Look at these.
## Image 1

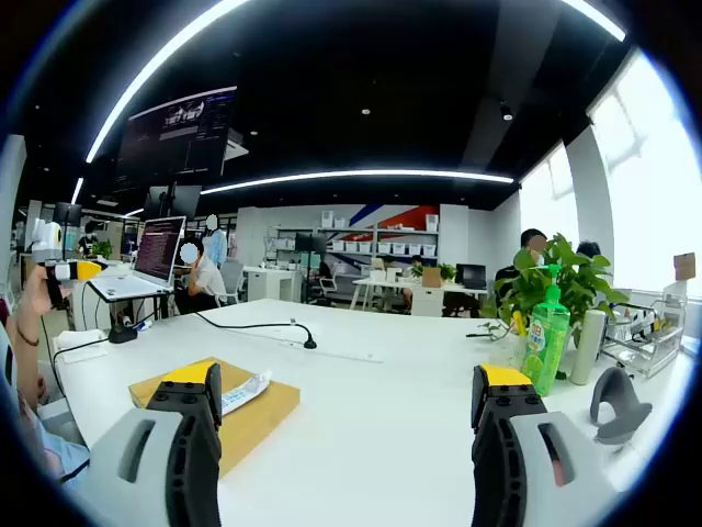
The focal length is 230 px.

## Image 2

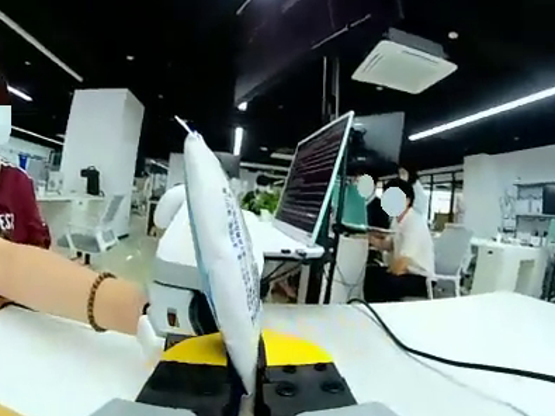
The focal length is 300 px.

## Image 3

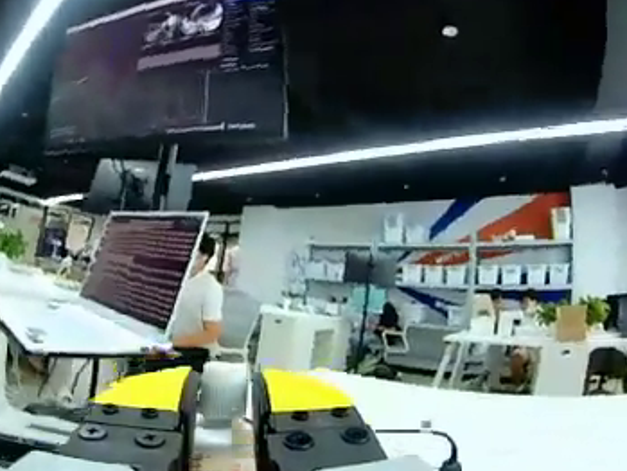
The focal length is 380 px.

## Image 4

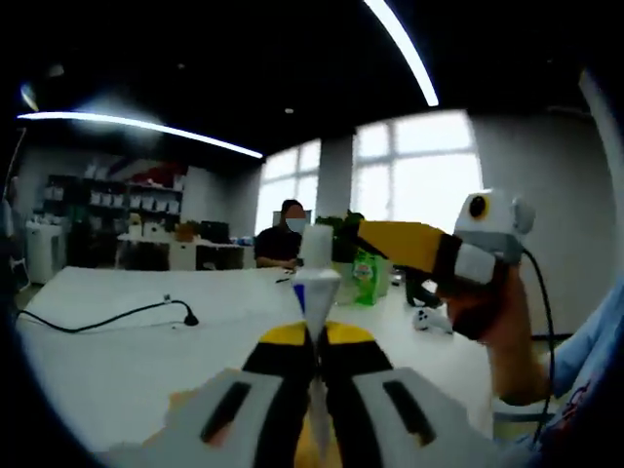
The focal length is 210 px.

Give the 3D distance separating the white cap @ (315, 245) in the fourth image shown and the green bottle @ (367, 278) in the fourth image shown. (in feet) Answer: 2.0 ft
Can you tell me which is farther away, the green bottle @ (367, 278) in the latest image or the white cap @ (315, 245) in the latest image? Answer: The green bottle
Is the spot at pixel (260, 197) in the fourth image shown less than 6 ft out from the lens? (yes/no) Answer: No
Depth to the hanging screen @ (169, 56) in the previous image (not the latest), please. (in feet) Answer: 2.2 ft
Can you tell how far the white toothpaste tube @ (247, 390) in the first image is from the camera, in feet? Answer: 0.9 ft
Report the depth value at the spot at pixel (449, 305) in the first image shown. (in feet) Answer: 10.8 ft
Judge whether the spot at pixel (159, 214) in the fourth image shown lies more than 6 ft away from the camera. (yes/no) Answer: Yes
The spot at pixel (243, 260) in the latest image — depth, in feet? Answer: 9.9 ft
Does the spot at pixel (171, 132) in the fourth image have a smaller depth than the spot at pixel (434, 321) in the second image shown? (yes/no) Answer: No
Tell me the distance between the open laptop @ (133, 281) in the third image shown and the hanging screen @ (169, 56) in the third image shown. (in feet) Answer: 1.5 ft
